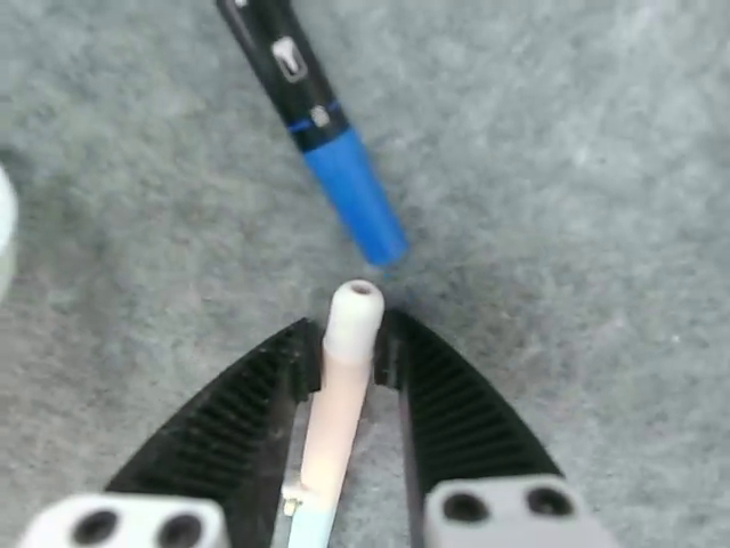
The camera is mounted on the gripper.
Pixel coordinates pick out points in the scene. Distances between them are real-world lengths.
- Measure how far pixel (236, 403) and pixel (664, 251) are from each other. Tell me briefly.
- Close to 3.4 inches.
- Would you say pixel (33, 240) sits under 1.9 inches away from the camera? Yes or no?
- no
- Depth of pixel (252, 361) from the viewer? Tell me briefly.
- It's about 4.3 inches away.
- From where the camera is, is pixel (585, 521) the more distant one compared to pixel (236, 403)? Yes or no?
- no
- Compared with pixel (395, 502), is pixel (664, 251) farther from the camera? Yes or no?
- no
- Find the distance between pixel (415, 135) and the camera. Tell me briefly.
- That's 3.6 inches.
- Next, the distance between pixel (395, 502) and pixel (585, 521). Tell me briefly.
- 3.5 inches
- What's the length of the vector from pixel (415, 135) to pixel (33, 240)? Tell me briefly.
- About 3.4 inches, straight-line.
